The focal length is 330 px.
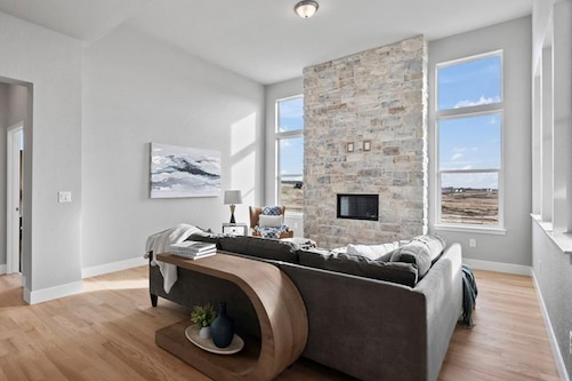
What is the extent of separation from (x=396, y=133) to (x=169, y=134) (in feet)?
11.6

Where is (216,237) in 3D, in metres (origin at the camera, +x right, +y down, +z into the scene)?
(-0.60, 0.40, 2.74)

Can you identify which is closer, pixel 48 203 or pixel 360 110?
pixel 48 203

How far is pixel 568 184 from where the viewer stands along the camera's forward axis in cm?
249

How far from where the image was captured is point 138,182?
4632 millimetres

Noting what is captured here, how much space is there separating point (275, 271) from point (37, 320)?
231 cm

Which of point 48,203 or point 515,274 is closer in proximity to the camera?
point 48,203

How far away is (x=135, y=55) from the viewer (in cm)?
454

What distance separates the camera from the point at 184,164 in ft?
17.1

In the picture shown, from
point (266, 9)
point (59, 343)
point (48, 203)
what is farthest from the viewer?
point (266, 9)

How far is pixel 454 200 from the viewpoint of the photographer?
5.07 metres

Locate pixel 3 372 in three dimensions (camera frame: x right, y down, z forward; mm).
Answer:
(-1787, 1148, 1965)

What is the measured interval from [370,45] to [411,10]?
103 centimetres

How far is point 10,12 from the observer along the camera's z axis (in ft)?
9.58

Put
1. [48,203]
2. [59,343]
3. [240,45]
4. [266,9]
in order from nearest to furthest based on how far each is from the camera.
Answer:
[59,343]
[48,203]
[266,9]
[240,45]

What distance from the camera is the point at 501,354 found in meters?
2.42

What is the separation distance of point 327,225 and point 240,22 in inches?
139

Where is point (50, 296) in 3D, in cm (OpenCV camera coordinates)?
(-247, 111, 328)

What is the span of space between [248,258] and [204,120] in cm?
384

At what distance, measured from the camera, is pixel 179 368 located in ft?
6.76

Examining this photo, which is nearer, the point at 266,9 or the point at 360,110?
the point at 266,9

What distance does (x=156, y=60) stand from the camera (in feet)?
15.8

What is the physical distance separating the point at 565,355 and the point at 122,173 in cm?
475
